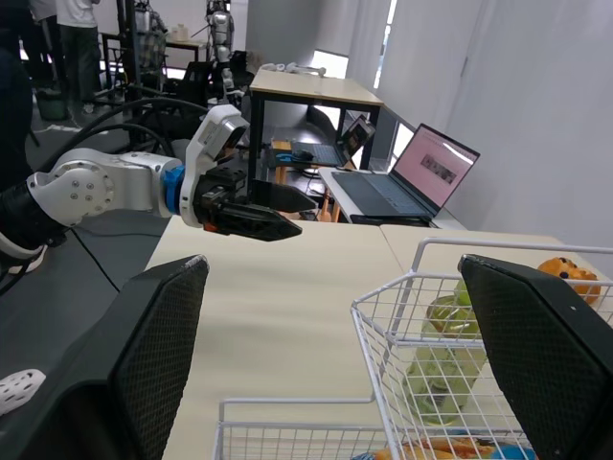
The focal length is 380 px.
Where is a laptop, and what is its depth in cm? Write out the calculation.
Location: (433, 165)
Endpoints: (359, 207), (468, 148)
Span in pixels = sqrt((468 - 359)**2 + (207 - 148)**2) = 124 px
Physical span ~ 34.3 cm
Depth = focal length * physical span / span in pixels = 380 * 34.3 / 124 = 105.1 cm
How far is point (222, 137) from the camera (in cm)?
32.1
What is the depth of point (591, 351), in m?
0.060
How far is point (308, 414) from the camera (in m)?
0.355
